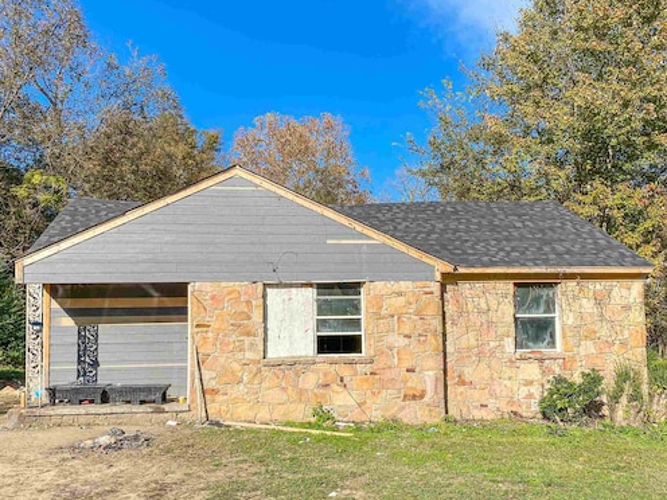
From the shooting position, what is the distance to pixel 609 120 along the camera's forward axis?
22897 mm

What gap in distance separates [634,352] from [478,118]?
1920 centimetres

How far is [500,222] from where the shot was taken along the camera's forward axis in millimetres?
14709

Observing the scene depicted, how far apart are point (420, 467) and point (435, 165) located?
23867mm

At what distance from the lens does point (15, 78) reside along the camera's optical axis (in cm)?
2671

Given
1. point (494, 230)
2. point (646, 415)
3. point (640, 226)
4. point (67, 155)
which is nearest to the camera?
point (646, 415)

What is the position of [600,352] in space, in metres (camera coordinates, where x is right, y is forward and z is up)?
(5.24, 12.17, -2.03)

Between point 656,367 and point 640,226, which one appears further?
point 640,226

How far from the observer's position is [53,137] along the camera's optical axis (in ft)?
89.8

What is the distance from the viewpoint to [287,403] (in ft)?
36.5

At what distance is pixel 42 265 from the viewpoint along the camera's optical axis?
1099cm

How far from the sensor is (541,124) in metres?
26.0

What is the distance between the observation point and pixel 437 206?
1600 cm

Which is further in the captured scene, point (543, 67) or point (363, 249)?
point (543, 67)

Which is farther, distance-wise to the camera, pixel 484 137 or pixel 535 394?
pixel 484 137

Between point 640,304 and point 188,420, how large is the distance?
9.08 metres

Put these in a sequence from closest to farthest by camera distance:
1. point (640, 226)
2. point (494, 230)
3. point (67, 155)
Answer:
point (494, 230) → point (640, 226) → point (67, 155)

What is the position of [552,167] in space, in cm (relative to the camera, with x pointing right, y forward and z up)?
(850, 2431, 321)

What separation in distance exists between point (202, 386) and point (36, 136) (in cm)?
2077

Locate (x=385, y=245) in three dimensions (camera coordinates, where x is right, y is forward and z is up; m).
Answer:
(0.98, 11.76, 0.09)

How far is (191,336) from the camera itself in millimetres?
11167

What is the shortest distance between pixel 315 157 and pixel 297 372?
27.6 meters

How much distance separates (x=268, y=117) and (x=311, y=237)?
1097 inches
